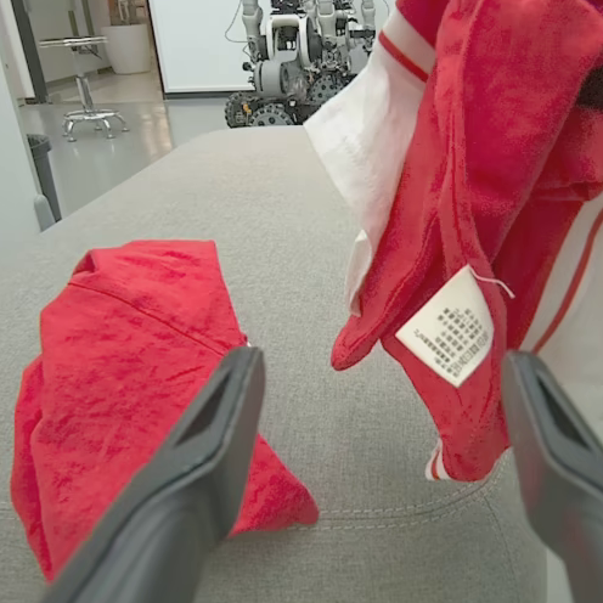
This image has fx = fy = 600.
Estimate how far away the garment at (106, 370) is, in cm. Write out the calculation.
Real span ≈ 18.3 cm
Endpoints: (11, 488), (211, 243)
Apparent span = √((211 - 11)² + (488 - 243)²) = 316 px
Depth = focal length · real span / apparent span = 600 · 18.3 / 316 = 34.7 cm
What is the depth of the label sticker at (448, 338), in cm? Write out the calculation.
Real span ≈ 2.5 cm
Endpoints: (424, 363), (485, 302)
Apparent span = √((485 - 424)² + (363 - 302)²) = 86 px
Depth = focal length · real span / apparent span = 600 · 2.5 / 86 = 17.4 cm
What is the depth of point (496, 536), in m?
0.353
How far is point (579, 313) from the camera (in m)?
0.242
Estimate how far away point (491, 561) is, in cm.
35.0
